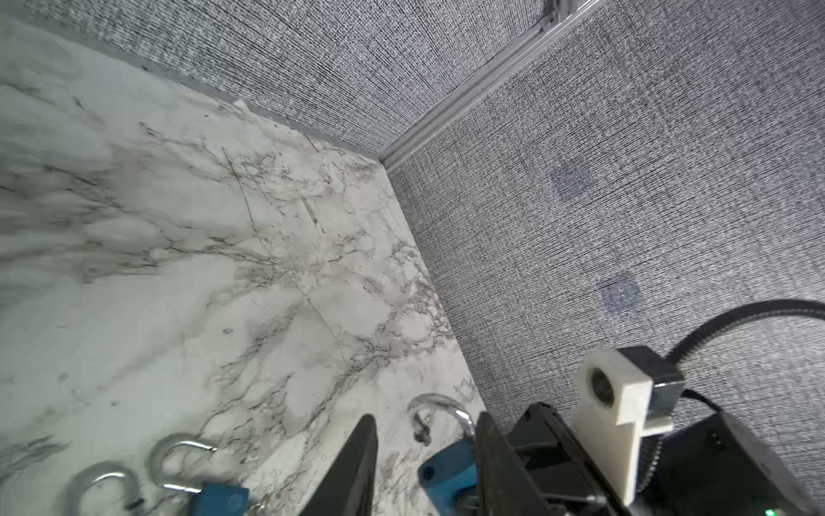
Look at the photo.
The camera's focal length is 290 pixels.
move to the padlock at pixel [219, 499] in tool frame = 14.9 cm left, 15.0 cm down, 5.7 cm forward
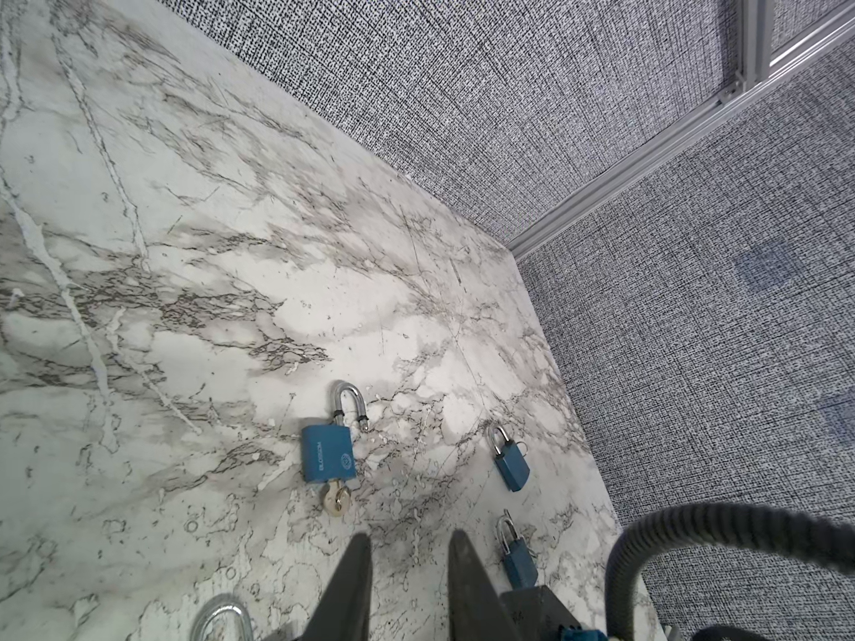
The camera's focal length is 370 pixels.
move to the smaller blue padlock at pixel [519, 565] in tool frame = 10.9 cm right, 25.0 cm down, 16.4 cm forward
